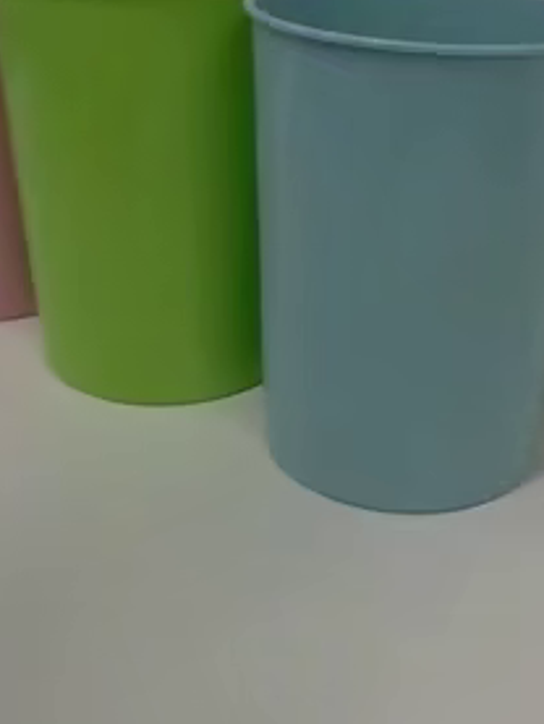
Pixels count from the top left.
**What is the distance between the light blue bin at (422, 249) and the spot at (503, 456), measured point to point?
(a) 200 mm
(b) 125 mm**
(b)

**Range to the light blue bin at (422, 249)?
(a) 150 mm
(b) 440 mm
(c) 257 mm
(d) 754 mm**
(b)

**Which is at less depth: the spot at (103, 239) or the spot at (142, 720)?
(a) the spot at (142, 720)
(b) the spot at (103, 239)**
(a)

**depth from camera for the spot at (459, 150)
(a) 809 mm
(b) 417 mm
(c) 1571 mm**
(b)

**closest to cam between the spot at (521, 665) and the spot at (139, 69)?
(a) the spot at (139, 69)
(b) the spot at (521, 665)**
(b)

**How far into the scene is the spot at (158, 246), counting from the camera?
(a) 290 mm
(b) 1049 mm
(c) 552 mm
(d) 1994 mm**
(c)

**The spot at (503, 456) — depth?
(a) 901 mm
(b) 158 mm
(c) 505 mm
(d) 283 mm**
(c)

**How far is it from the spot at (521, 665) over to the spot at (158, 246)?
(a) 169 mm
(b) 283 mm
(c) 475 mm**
(b)

